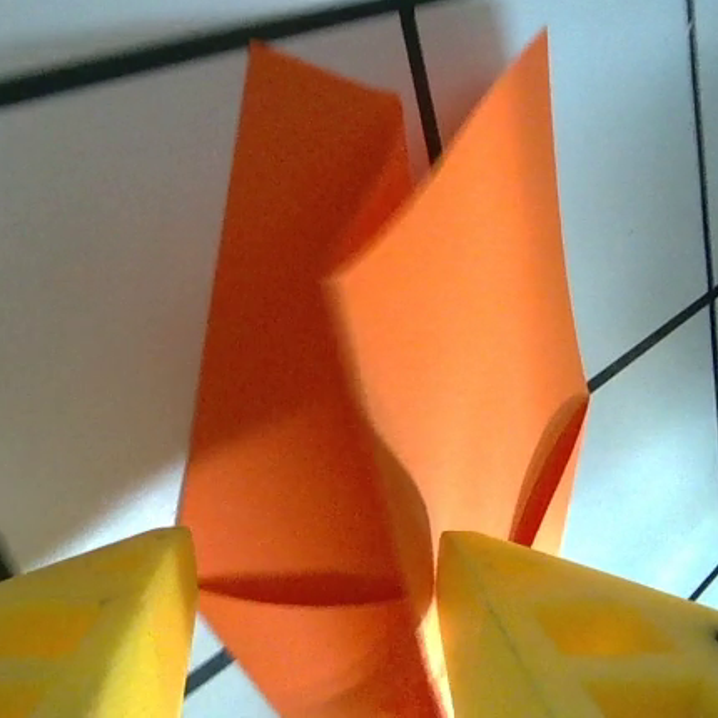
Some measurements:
Input: The gripper tips — how far from the paper at <309, 438>?
A: 272 mm
B: 60 mm
C: 28 mm
D: 128 mm
Output: C
